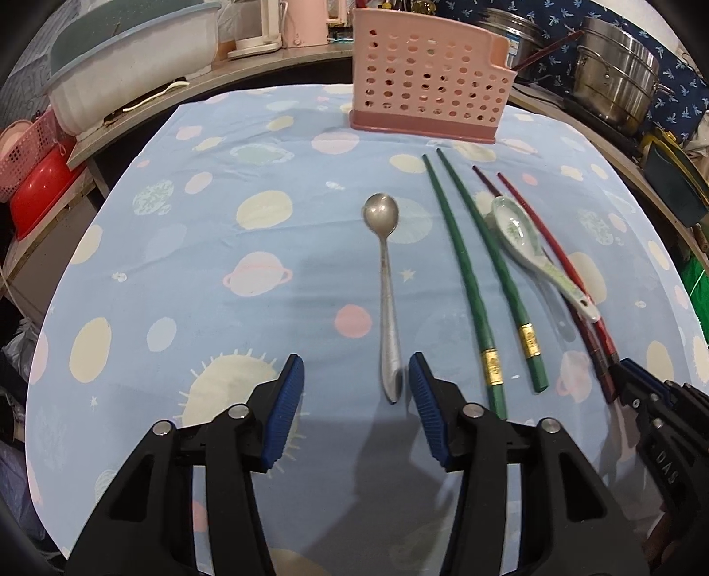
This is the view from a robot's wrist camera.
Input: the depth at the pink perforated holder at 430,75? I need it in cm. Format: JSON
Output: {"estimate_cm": 21.0}
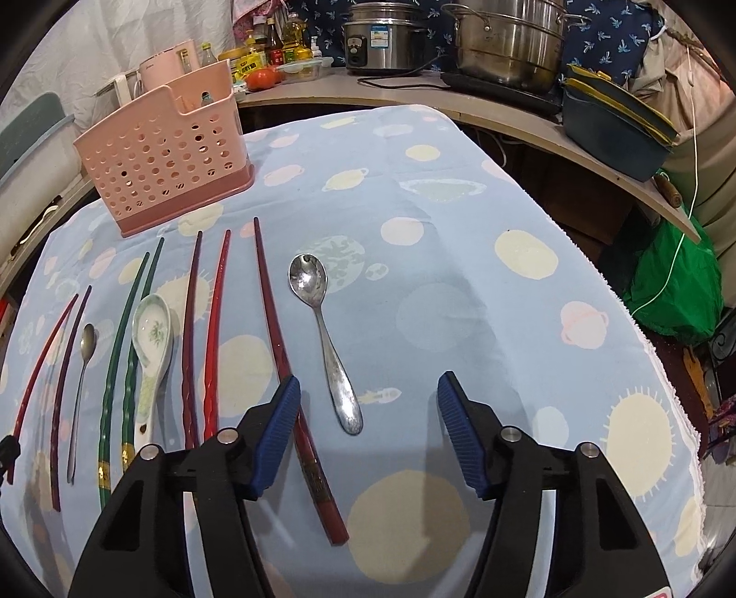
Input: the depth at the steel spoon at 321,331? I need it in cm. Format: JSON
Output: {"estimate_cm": 15.5}
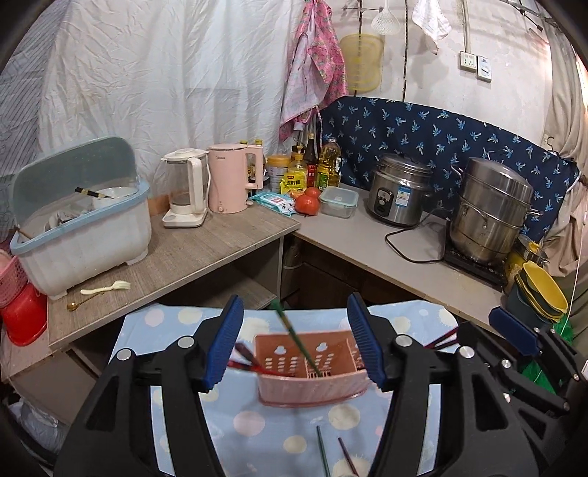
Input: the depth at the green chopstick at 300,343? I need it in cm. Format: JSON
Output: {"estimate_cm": 26.8}
